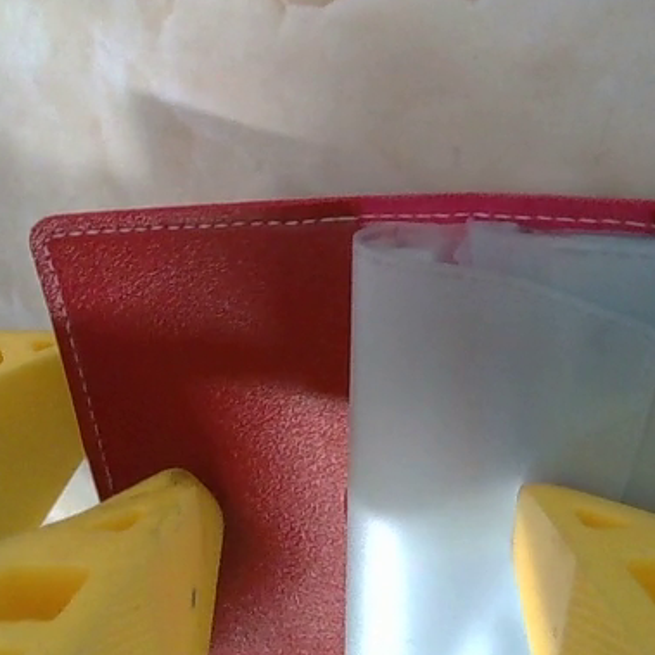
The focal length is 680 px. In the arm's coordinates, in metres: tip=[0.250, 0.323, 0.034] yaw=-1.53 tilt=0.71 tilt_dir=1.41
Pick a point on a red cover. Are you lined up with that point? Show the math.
Red cover: pixel (203, 318)
Going straight down, the gripper lands at: (412, 474)
Gap right in the picture ≈ -0.038 m
Gap up in the picture ≈ 0.018 m
Picture right, in the arm's axes = (cos(yaw), sin(yaw)) = (cos(-1.53), sin(-1.53)) = (0.041, -0.999)
Picture up, in the arm's axes = (-sin(yaw), cos(yaw)) = (0.999, 0.041)
Move = gap right × picture right + gap up × picture up = -0.038 × (0.041, -0.999) + 0.018 × (0.999, 0.041) = (0.016, 0.039) m
New position = tip + move = (0.250, 0.323) + (0.016, 0.039) = (0.266, 0.362) m
Distance to move = √(0.016² + 0.039²) = 0.042 m
Lined up (within 0.02 m)? 0.042 ≥ 0.02, so no
